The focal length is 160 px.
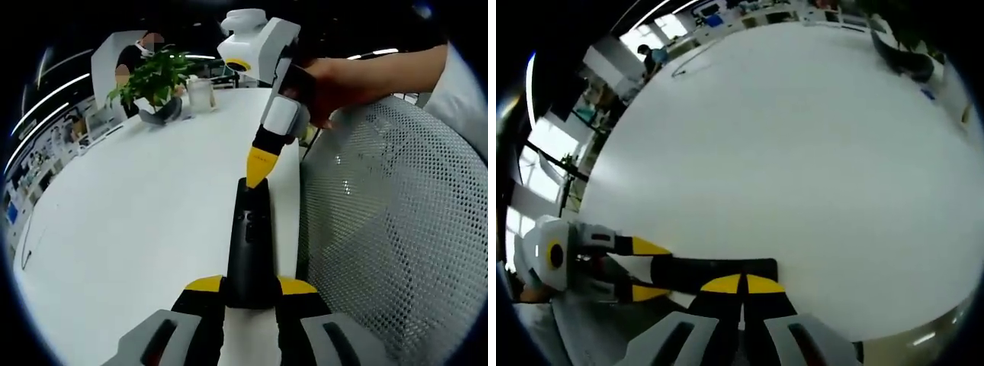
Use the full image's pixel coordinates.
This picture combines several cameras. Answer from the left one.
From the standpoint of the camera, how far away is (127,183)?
0.23 meters

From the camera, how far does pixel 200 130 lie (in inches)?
15.05

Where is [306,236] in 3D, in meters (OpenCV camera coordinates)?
(0.062, 0.046, 0.171)

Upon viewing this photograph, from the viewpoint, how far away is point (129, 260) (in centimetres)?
13.1

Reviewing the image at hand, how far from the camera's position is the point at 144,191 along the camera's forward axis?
0.698ft

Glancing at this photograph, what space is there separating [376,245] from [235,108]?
606mm

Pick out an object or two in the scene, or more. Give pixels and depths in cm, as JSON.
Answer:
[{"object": "remote", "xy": [250, 244], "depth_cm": 13.1}]

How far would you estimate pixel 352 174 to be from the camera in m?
0.14

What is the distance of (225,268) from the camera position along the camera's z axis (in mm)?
133

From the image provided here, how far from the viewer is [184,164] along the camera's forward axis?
0.26 meters

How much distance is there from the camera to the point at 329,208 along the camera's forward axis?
155mm

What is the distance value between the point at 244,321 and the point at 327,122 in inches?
7.94

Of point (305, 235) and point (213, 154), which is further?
point (213, 154)

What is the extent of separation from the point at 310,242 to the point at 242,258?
8.1 cm

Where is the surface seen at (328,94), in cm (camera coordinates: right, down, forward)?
(7.3, -9.5, 11.8)

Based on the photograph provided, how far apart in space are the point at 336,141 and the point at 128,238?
28.4cm

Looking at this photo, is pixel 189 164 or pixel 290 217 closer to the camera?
pixel 290 217

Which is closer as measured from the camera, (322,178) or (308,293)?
(308,293)
